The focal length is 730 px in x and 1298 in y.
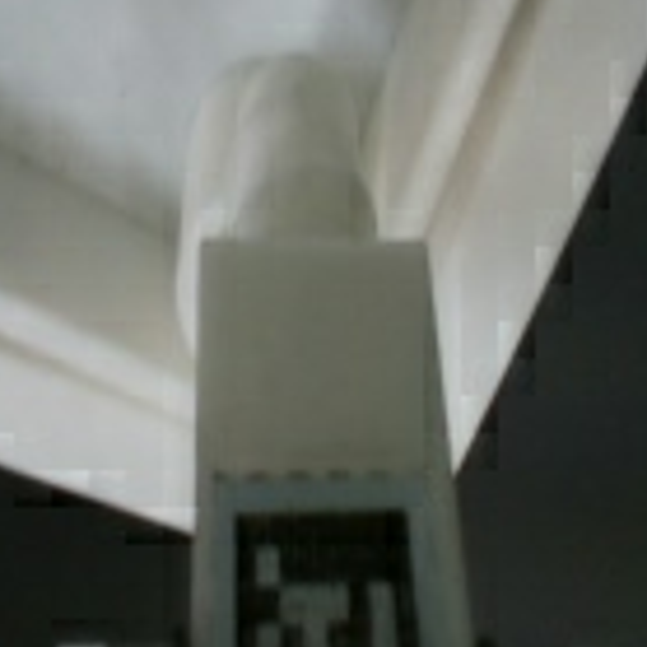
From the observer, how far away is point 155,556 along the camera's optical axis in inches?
8.97

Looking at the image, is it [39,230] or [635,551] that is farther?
[635,551]

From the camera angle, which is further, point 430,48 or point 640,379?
point 640,379

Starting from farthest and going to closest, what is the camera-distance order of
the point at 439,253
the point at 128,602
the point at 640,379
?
the point at 128,602, the point at 640,379, the point at 439,253

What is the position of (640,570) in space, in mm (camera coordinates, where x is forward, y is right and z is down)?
(243, 101, 44)

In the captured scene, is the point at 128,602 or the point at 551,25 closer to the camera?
the point at 551,25

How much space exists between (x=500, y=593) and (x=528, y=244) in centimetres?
11.5

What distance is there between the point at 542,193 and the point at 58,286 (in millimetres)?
100

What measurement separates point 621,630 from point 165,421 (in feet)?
0.557

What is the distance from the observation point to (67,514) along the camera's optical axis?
0.715 ft

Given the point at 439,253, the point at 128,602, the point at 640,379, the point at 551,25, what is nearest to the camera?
the point at 551,25

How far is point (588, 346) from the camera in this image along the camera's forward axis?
0.658ft

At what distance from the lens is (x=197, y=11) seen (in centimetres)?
15.2

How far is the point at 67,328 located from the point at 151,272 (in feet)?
0.072

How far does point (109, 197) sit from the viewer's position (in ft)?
0.555

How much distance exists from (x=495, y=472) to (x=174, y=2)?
123 mm

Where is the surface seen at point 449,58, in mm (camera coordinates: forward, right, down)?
(136, 23, -27)

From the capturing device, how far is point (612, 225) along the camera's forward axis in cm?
18.4

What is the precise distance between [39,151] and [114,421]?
1.51 inches

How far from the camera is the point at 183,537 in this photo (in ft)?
0.736

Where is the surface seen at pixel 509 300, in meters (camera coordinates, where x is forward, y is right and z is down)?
(0.152, 0.038, -0.003)

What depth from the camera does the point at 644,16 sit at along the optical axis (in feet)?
0.417

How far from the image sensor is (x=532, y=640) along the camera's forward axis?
256 millimetres
